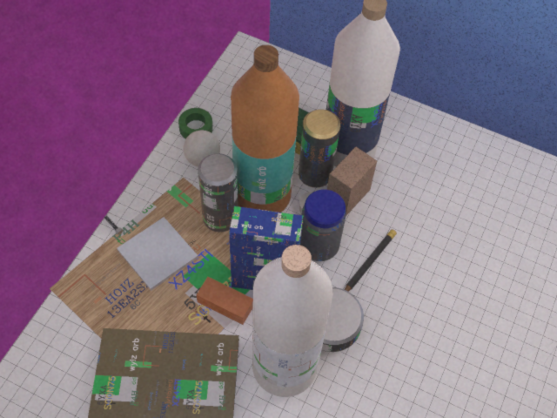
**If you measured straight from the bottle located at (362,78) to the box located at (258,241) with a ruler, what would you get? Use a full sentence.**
The Euclidean distance from the bottle located at (362,78) to the box located at (258,241) measures 26.1 cm.

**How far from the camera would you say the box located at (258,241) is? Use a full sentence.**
The box located at (258,241) sits 100.4 cm from the camera.

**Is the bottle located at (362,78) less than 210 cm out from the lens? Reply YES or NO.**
YES

